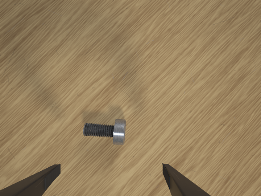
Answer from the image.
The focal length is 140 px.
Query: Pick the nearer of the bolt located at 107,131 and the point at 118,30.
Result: bolt located at 107,131
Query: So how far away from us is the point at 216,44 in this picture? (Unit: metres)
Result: 0.20
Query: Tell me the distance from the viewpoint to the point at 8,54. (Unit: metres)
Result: 0.19
